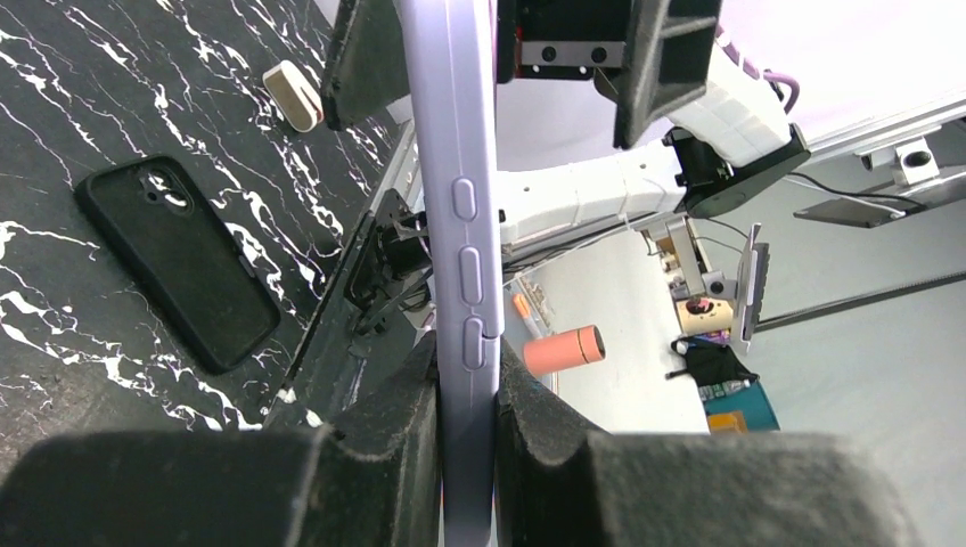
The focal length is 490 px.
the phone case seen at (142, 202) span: 151 millimetres
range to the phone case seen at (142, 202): 324 millimetres
